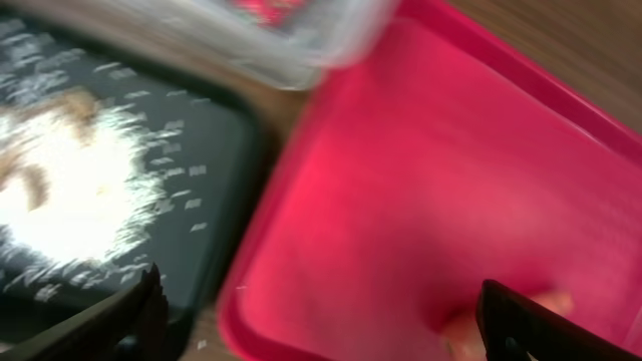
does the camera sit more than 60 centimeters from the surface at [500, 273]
No

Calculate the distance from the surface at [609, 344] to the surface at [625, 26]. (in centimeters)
Around 34.8 centimeters

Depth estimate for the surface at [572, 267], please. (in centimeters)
Around 30.4 centimeters

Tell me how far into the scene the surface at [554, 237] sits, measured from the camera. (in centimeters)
Around 29.5 centimeters

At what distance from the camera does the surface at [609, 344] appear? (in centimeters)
Around 6.0 centimeters

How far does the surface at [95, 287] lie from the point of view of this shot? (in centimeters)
Around 22.5 centimeters

